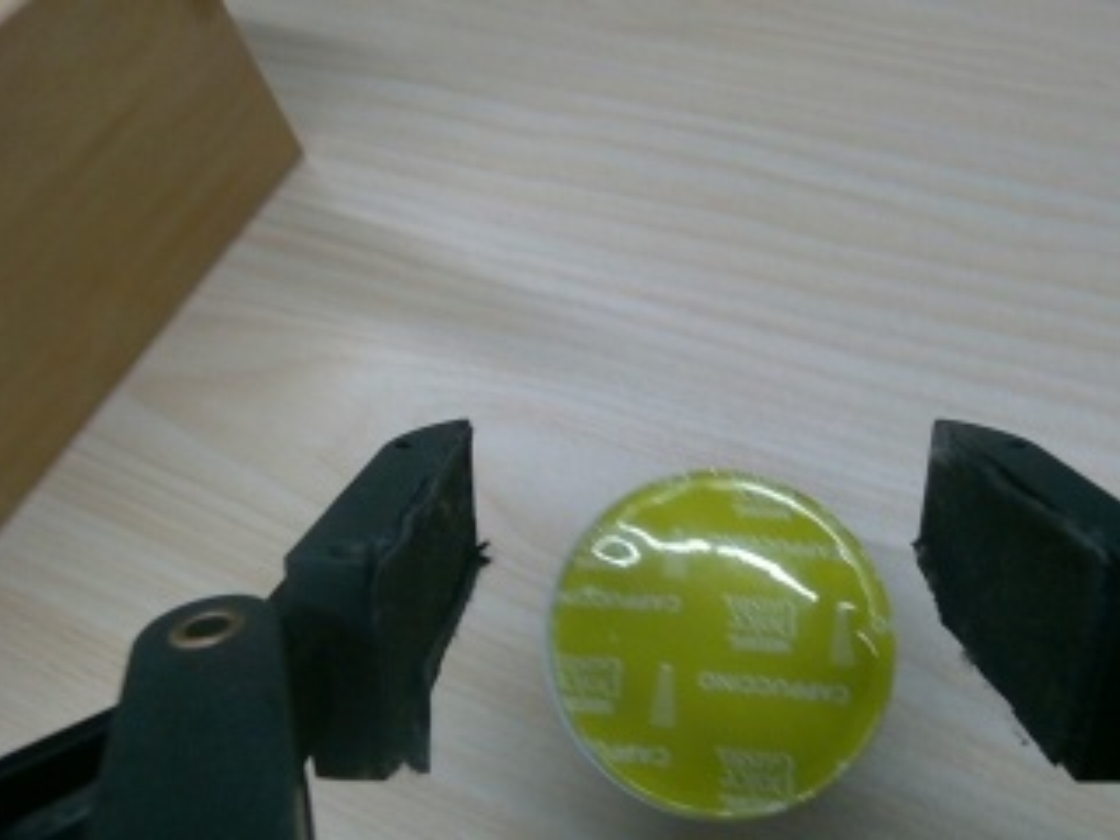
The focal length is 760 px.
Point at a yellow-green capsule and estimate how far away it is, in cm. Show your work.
Location: (726, 642)
Edge pixels: (551, 644), (894, 644)
Size in the image = 894 - 551 = 343 px
Actual size ≈ 5.2 cm
Depth = focal length * actual size / size in the image = 760 * 5.2 / 343 = 11.5 cm
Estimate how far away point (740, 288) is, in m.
0.193
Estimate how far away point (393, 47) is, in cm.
25.4
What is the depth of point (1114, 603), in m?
0.065
